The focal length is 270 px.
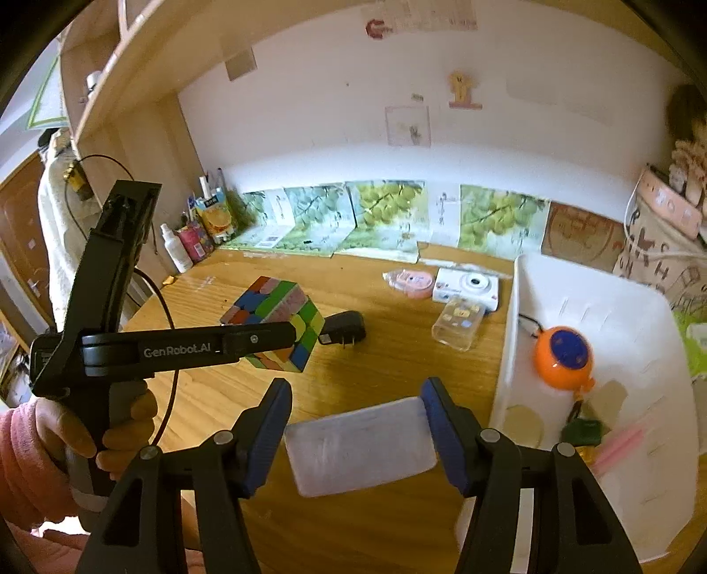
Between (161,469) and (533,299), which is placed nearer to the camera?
(161,469)

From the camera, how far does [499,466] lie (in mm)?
60

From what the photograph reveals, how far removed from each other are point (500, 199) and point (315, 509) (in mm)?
485

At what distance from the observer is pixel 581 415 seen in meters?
0.198

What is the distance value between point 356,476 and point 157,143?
2.468ft

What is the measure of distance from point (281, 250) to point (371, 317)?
275 millimetres

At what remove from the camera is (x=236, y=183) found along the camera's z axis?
57.3cm

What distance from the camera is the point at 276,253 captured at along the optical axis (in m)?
0.525

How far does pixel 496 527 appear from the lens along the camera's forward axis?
4.1 centimetres

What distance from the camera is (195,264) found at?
58.6 centimetres

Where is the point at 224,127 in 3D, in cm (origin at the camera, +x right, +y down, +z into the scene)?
(-30.1, -41.7, 45.8)

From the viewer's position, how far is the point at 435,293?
353 mm

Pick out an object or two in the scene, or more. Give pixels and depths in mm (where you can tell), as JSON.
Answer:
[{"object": "bin", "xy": [507, 335]}, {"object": "orange round toy", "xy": [562, 358], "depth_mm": 223}, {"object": "charger", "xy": [343, 331], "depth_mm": 327}]

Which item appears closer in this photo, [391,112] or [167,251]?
[391,112]

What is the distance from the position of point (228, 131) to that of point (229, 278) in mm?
341

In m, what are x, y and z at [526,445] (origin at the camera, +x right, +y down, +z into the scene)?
(0.154, 0.122, 0.194)

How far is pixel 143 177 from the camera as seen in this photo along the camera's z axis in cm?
42.9

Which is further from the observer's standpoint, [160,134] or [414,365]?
[160,134]
